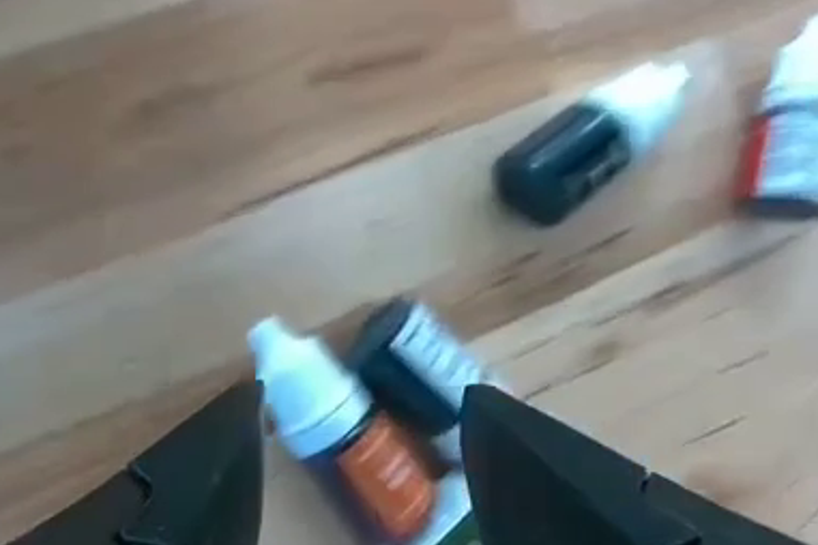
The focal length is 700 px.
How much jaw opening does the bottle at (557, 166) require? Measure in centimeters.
1.7 centimeters
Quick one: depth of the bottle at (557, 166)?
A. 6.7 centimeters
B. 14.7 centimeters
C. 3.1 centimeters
B. 14.7 centimeters
